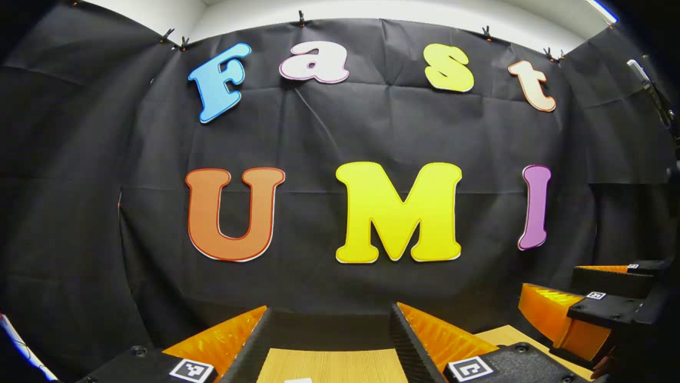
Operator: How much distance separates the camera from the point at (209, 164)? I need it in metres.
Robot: 0.649 metres
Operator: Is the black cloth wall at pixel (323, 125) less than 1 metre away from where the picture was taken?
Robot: yes
